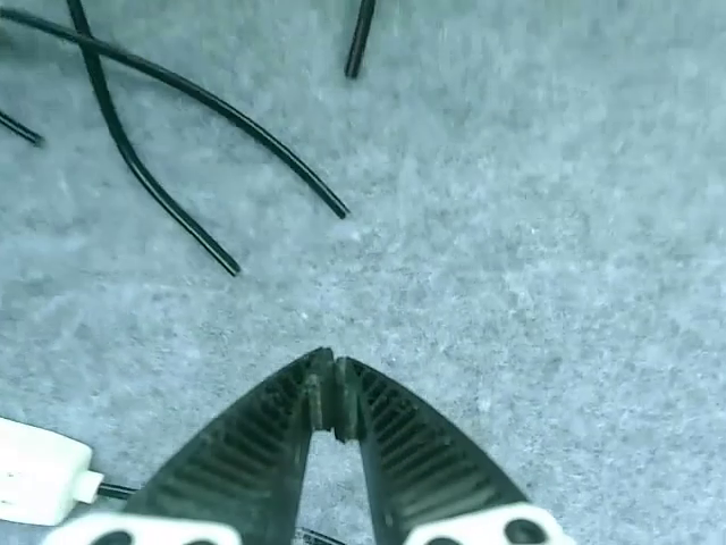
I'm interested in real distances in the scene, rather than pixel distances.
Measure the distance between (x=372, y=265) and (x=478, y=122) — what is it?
6.4 cm

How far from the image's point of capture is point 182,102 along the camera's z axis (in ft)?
0.60

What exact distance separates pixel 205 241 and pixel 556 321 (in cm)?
13.4

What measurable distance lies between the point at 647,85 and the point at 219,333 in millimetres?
180

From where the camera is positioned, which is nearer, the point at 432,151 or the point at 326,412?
the point at 326,412

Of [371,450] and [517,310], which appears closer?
[371,450]

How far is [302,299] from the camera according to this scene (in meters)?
0.19

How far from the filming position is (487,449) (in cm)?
20.4

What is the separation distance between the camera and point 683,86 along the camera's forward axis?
0.18 meters

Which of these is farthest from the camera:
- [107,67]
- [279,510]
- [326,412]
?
[107,67]

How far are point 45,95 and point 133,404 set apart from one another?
0.12m

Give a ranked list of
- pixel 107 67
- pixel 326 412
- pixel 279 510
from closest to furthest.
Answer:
pixel 279 510 → pixel 326 412 → pixel 107 67

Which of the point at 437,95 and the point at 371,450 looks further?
the point at 437,95

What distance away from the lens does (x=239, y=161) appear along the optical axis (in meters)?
0.18

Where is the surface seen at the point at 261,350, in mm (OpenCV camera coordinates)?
(-44, 29, 197)

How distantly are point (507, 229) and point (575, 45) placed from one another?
6.7cm

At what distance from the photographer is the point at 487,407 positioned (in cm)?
20.1

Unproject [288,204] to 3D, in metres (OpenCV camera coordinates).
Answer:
(-0.032, -0.025, 0.187)

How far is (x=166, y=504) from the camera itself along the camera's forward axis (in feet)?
0.26

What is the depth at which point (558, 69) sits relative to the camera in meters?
0.18

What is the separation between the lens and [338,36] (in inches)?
7.06

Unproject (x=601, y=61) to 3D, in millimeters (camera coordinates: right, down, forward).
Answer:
(79, -74, 180)

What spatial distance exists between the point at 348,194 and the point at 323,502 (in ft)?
0.41
